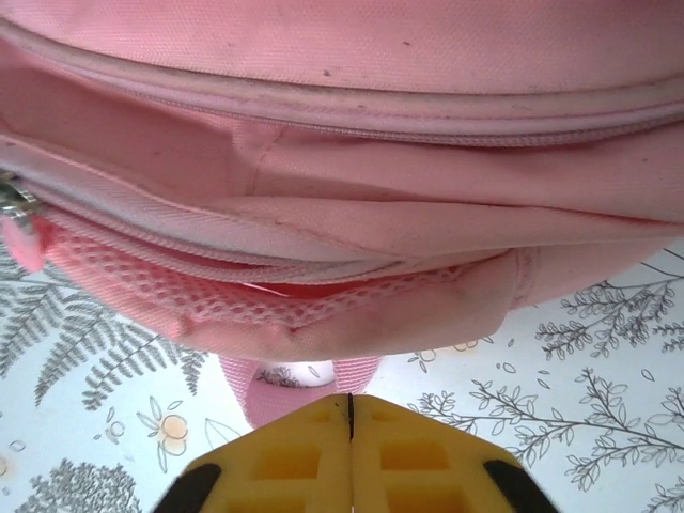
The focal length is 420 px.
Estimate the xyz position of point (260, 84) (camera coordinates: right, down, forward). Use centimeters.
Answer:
(-2.1, -4.2, 10.1)

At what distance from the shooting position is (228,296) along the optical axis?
0.11 m

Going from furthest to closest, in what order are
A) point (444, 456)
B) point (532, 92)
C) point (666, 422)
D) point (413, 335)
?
point (666, 422) → point (413, 335) → point (532, 92) → point (444, 456)

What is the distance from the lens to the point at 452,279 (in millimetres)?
117

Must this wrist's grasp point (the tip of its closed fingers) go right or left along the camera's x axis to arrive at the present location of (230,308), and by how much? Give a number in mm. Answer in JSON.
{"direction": "left", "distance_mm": 32}

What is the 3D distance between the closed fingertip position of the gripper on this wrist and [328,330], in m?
0.03

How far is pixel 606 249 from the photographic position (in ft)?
0.41

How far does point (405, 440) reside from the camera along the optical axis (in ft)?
0.23

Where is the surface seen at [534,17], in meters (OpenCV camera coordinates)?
(0.041, -0.051, 0.089)

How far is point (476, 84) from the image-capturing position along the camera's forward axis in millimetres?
95

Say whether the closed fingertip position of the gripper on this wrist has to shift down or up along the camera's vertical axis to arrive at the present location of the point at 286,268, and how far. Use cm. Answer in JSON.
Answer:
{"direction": "up", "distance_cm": 3.2}

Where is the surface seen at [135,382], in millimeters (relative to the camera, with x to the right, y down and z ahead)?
(-84, 50, 166)

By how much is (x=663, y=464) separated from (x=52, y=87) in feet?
0.78

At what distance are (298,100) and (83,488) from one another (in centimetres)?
18.2

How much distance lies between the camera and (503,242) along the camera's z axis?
0.352 feet

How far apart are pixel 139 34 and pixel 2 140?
0.04 meters

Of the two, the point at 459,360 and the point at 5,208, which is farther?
the point at 459,360

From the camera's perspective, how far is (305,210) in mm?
103

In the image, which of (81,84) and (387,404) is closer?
(387,404)

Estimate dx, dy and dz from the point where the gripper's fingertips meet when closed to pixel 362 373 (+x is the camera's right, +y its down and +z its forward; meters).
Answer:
(0.005, 0.008, 0.062)

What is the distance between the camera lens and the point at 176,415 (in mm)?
166

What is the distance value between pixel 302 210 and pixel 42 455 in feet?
0.54

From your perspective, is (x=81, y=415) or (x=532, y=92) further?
(x=81, y=415)

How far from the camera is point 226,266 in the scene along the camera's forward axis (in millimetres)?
109

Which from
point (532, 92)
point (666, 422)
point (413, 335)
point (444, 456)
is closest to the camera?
point (444, 456)

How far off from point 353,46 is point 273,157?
0.110 feet
